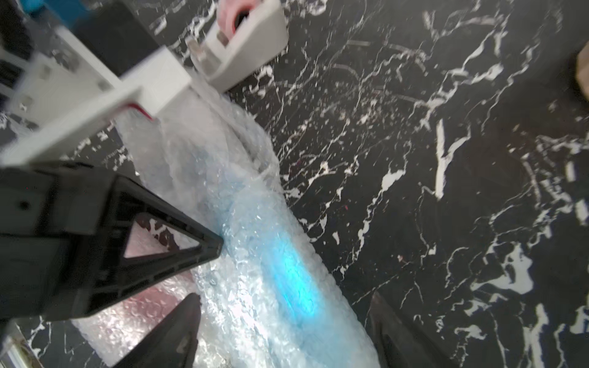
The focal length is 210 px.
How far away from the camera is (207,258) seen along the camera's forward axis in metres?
0.148

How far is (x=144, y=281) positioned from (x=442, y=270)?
23.5cm

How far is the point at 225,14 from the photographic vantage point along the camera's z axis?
21.3 cm

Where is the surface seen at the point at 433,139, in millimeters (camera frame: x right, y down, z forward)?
(154, -46, 216)

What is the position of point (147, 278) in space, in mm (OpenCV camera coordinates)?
(-81, 50, 120)

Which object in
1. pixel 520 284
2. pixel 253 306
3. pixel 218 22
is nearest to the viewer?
pixel 253 306

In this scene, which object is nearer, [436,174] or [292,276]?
[292,276]

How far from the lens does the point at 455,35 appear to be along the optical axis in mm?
243

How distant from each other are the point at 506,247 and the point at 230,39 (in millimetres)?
330

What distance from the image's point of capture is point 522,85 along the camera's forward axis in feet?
0.722

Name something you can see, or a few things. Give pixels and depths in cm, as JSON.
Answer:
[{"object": "blue bottle", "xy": [297, 270], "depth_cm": 15.2}, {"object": "white screwed bracket", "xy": [95, 92], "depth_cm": 10.7}]

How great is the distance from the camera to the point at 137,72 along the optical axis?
0.105 meters

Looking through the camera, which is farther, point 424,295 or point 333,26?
point 333,26

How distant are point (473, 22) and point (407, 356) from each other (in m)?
0.345

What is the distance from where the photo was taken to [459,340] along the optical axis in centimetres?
17.3

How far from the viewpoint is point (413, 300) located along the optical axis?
18.4 centimetres

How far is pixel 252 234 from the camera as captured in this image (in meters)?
0.156

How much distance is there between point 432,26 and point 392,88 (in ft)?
0.313
